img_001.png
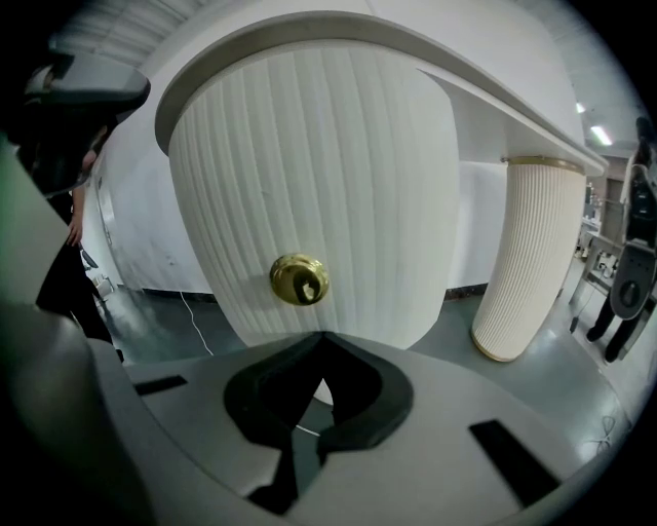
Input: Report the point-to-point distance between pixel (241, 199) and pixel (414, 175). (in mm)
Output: 97 millimetres
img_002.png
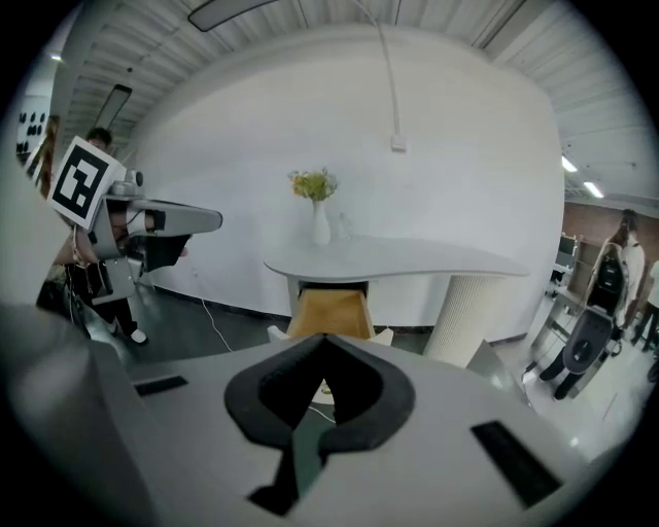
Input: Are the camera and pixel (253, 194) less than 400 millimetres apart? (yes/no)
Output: no
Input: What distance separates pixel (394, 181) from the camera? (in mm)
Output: 832 millimetres
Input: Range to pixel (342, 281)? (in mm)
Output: 391 millimetres
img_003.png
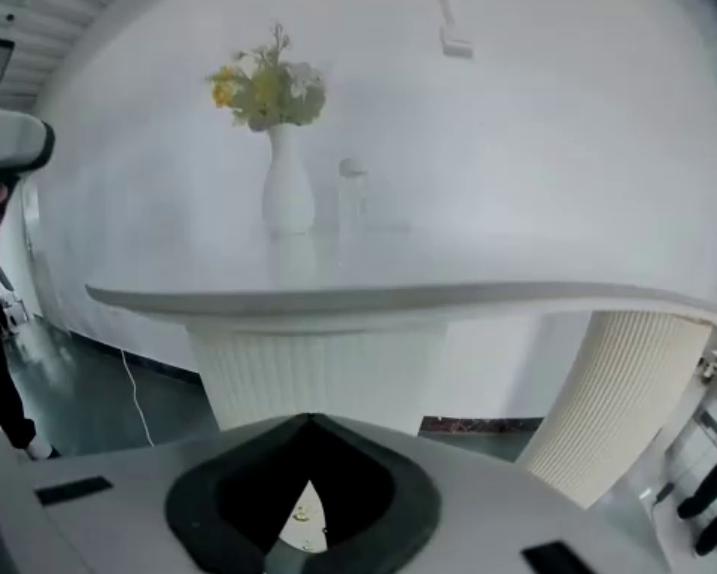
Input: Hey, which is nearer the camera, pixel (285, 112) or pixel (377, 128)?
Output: pixel (285, 112)
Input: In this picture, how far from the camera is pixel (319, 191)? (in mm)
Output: 641 millimetres
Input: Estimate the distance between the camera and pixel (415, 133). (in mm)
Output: 580 millimetres
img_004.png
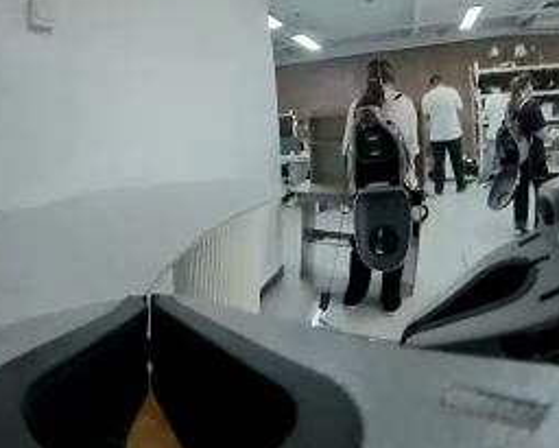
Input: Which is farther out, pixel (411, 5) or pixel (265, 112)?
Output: pixel (411, 5)
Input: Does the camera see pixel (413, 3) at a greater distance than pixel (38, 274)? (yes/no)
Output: yes
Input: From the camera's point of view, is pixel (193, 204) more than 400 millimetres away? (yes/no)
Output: yes
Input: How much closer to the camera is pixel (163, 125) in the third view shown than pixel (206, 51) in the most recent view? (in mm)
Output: 955 millimetres
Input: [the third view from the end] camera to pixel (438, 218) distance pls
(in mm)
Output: 855 millimetres
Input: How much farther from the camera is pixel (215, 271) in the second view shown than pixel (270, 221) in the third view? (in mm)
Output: 802 millimetres
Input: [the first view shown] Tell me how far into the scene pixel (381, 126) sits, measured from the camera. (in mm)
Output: 63 millimetres
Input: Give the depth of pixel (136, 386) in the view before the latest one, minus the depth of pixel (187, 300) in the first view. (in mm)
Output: -268 millimetres
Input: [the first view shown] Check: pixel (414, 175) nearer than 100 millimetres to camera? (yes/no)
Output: yes
